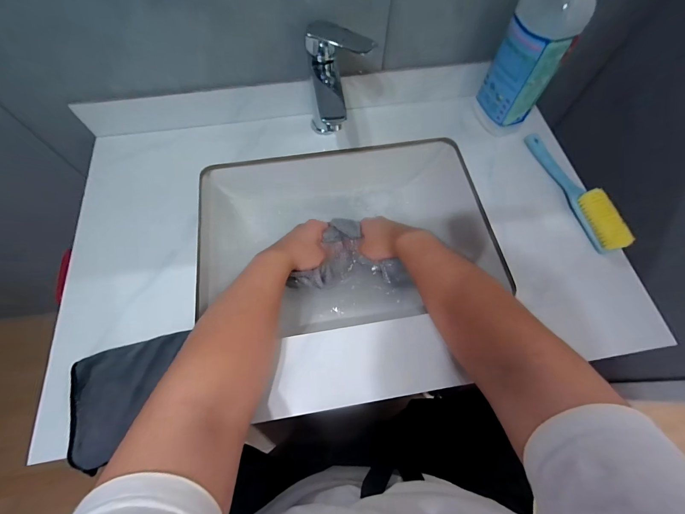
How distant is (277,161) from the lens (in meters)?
0.57

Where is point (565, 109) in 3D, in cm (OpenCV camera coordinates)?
(47.7, -31.5, 64.5)

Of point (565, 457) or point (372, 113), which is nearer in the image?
point (565, 457)

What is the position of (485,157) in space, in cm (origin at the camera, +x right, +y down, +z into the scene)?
(24.6, -17.1, 51.8)

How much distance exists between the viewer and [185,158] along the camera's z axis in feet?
1.76

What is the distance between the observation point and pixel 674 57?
48.2 centimetres

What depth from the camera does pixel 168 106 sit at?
0.49 m

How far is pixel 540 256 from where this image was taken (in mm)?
441

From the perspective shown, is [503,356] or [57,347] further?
[57,347]

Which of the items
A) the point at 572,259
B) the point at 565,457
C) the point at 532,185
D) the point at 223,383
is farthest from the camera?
the point at 532,185

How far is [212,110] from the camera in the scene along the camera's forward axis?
0.51 meters

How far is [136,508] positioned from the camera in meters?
0.19

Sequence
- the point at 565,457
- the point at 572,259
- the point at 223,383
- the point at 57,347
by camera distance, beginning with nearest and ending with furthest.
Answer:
the point at 565,457, the point at 223,383, the point at 57,347, the point at 572,259

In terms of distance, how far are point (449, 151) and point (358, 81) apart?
19.9 centimetres

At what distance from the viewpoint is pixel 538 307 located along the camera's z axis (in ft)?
1.41

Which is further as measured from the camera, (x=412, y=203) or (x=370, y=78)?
(x=412, y=203)

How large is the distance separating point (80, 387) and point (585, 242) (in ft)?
2.29

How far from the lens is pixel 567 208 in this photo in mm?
461

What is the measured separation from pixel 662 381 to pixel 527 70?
0.64m

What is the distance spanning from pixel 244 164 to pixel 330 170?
0.526 feet

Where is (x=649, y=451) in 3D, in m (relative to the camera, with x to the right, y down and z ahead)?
(0.207, 0.131, 0.203)

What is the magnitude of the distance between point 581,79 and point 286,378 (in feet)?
2.58

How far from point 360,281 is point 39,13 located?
2.067 ft
